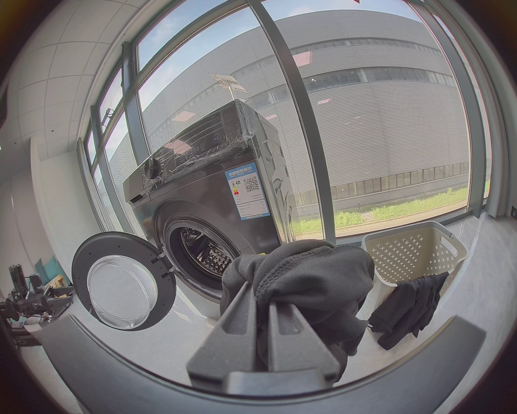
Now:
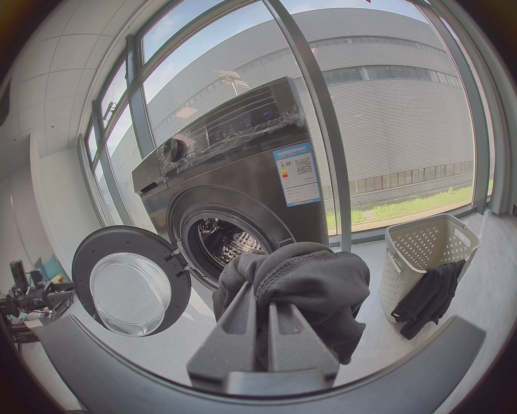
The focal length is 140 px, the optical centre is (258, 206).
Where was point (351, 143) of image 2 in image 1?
[335, 148]
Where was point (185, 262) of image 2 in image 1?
[169, 265]
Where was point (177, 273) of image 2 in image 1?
[162, 275]
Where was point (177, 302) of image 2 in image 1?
[163, 300]
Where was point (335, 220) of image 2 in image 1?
[321, 224]
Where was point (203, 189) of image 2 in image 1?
[177, 203]
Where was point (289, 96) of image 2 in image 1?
[234, 120]
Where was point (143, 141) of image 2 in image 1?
[138, 148]
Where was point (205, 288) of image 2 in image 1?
[188, 288]
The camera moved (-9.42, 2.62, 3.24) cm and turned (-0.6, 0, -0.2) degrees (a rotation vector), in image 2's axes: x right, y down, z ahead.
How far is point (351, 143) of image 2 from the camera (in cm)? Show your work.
Match in image 1: (335, 148)
Lens distortion: too large to triangulate
Depth by eye ≈ 69.4 cm
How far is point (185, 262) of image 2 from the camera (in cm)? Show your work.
Match in image 1: (169, 265)
Lens distortion: too large to triangulate
Depth by eye ≈ 48.3 cm
